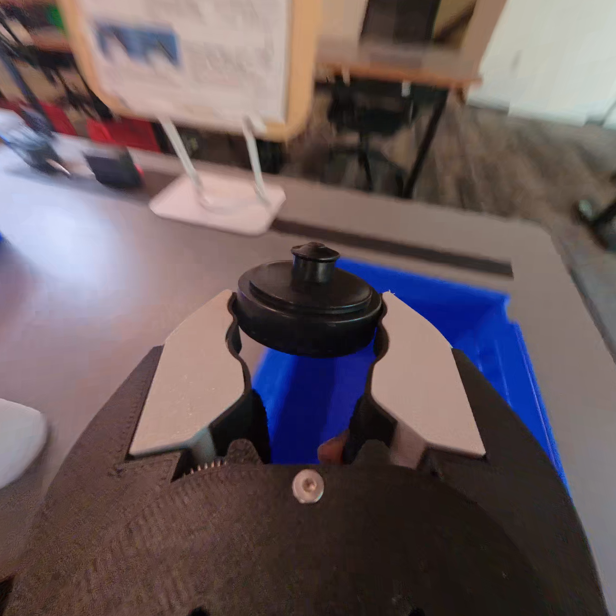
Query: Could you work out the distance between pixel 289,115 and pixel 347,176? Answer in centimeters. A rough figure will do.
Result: As the crow flies, pixel 289,115 to pixel 347,176 is 189 cm.
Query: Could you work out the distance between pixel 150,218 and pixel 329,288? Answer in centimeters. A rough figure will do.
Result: As the crow flies, pixel 150,218 to pixel 329,288 is 49 cm.
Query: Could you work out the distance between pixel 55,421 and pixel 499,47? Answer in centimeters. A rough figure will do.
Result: As the crow flies, pixel 55,421 to pixel 499,47 is 489 cm.
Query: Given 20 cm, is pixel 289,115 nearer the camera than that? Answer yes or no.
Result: no
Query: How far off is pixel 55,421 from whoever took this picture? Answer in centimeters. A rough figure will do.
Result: Pixel 55,421 has a depth from the camera of 26 cm.
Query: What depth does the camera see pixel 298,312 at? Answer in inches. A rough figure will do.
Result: The depth of pixel 298,312 is 4 in.
